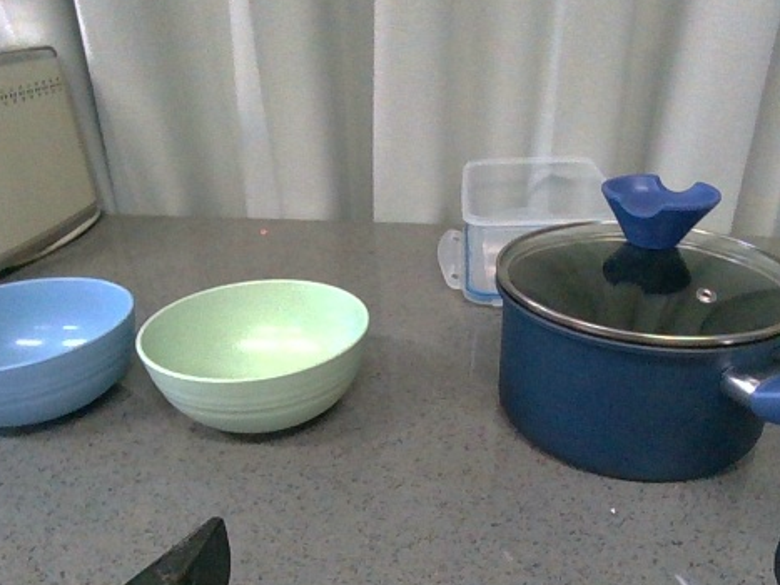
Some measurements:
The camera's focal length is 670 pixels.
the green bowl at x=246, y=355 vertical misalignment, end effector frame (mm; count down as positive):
+131
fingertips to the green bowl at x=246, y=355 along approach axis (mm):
314
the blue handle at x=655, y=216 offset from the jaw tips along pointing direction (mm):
260
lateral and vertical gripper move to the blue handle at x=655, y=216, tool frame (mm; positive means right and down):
+103, +24
